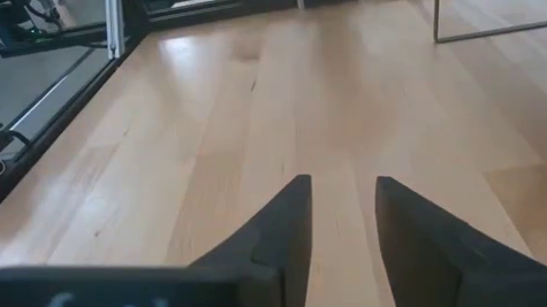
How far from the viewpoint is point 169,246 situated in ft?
0.907

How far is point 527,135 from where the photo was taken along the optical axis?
0.953 ft

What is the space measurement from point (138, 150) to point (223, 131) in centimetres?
8.9

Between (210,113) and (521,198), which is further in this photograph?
(210,113)

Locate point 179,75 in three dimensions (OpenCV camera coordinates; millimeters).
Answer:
(-133, -112, 540)

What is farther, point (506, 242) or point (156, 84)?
point (156, 84)

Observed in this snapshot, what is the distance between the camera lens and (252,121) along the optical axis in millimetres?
396

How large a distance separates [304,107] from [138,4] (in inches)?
18.18

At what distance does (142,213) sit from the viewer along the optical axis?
313 millimetres

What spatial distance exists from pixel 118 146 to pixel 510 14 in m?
0.544

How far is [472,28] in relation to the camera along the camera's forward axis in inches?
19.01

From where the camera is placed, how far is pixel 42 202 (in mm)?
354

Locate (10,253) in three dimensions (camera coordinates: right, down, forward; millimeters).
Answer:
(-203, 77, 308)

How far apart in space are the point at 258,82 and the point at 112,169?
0.197 meters

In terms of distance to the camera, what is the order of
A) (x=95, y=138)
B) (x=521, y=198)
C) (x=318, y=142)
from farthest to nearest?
1. (x=95, y=138)
2. (x=318, y=142)
3. (x=521, y=198)

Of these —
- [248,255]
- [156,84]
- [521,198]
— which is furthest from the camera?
[156,84]

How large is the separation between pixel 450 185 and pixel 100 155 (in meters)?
0.337

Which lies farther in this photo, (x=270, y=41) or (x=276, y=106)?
(x=270, y=41)

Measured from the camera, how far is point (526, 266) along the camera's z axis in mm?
59

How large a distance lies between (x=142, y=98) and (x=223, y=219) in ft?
0.904

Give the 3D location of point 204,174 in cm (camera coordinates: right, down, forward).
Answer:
(-6.1, 1.8, 33.9)

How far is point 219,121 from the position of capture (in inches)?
16.14

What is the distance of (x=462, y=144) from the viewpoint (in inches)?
11.76
